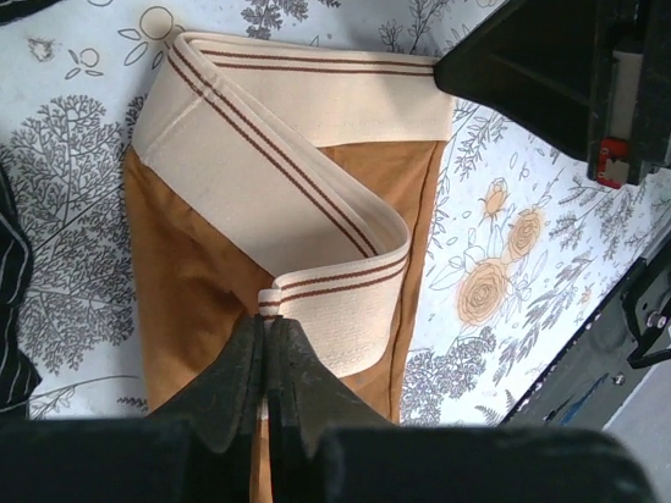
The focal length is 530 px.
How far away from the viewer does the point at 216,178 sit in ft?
0.515

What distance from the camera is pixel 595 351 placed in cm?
40.8

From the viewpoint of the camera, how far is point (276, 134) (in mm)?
157

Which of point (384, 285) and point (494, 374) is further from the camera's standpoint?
point (494, 374)

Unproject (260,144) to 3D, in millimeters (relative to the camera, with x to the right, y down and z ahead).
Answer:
(-23, -32, 156)

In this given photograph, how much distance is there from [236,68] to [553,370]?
0.312 meters

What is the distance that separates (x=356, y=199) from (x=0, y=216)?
99mm

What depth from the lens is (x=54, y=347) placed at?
0.580 ft

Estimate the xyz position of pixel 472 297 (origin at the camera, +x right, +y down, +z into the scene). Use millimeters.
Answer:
(76, 26, 305)

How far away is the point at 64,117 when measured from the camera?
15.8 centimetres

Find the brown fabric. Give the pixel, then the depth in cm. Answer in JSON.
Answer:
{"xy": [181, 294], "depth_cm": 17.2}

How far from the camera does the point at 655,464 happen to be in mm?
561

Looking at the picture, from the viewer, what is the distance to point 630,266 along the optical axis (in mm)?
403

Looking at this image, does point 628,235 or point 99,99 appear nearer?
point 99,99

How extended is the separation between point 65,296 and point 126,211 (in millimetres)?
36

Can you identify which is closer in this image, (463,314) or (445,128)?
(445,128)

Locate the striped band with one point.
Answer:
(274, 166)

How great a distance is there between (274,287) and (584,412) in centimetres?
37.4

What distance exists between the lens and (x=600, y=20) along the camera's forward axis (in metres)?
0.151
